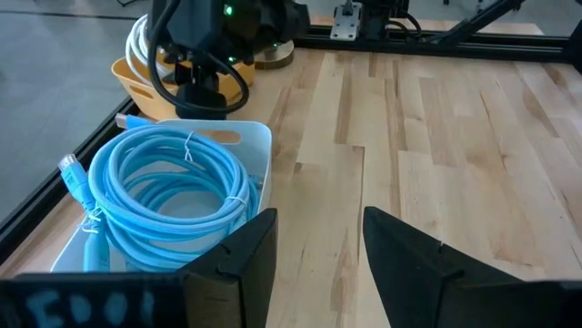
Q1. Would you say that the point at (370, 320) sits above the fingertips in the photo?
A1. no

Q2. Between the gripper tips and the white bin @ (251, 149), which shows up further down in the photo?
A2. the gripper tips

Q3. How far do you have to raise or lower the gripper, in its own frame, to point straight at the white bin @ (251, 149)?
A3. 1.6 inches down

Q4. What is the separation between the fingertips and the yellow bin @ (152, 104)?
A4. 15.5 inches

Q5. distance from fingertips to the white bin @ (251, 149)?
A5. 9.3 inches

